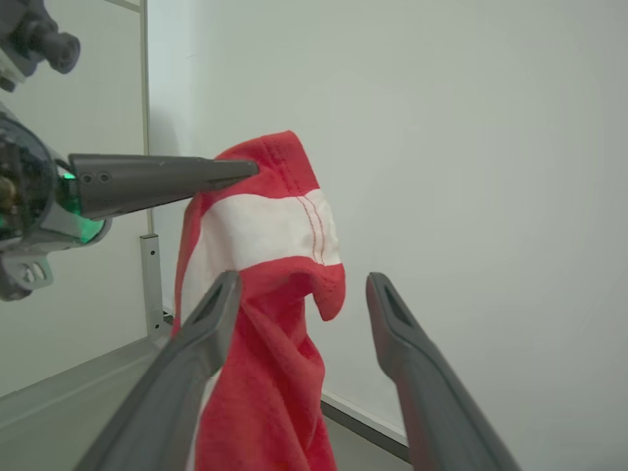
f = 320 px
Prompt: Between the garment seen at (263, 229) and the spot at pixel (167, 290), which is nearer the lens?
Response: The garment seen at (263, 229)

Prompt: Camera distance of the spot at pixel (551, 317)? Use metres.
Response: Roughly 0.483 metres

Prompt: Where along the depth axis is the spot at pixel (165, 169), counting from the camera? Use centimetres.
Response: Roughly 14.0 centimetres

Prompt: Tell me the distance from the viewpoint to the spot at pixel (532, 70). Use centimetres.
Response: Roughly 46.2 centimetres

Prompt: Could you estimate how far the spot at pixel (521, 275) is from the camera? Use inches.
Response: Roughly 19.7 inches

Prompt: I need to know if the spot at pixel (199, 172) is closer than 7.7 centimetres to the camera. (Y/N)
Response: N

